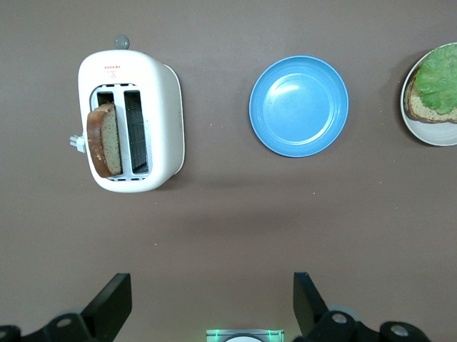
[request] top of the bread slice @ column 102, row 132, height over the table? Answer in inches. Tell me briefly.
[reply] It reaches 8.5 in.
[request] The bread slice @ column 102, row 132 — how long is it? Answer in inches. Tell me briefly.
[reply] I'd guess 4.0 in.
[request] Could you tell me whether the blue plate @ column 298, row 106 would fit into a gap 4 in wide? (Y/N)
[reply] N
